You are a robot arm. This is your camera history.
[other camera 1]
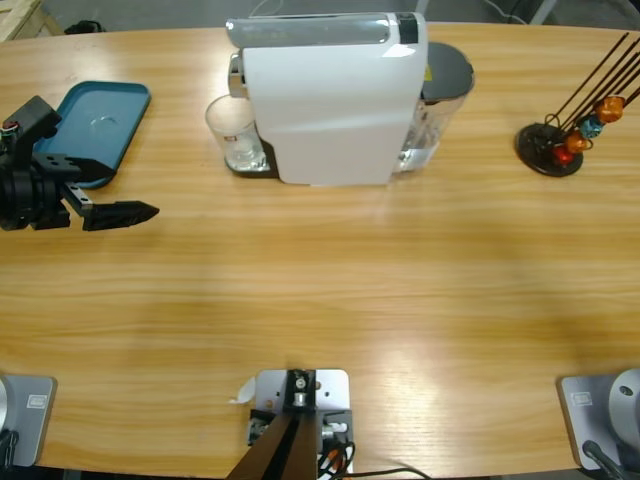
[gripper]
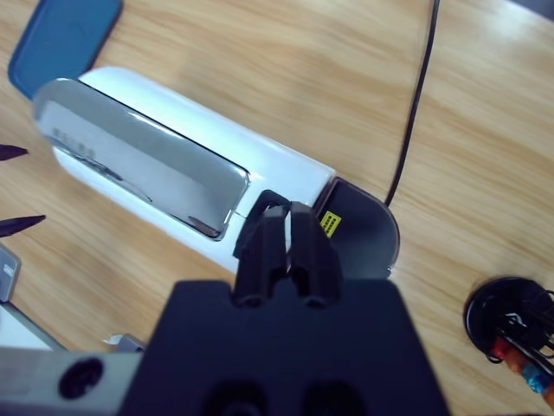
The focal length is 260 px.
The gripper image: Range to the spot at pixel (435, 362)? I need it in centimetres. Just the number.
35.2

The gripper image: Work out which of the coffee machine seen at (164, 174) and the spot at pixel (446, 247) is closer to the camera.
coffee machine seen at (164, 174)

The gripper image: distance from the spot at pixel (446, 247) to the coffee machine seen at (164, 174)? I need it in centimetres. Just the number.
34.7

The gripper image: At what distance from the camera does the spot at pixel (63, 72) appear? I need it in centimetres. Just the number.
43.6

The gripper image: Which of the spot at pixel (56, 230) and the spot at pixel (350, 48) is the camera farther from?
spot at pixel (56, 230)

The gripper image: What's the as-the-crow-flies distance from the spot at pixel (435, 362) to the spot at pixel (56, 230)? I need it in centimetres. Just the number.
65.3

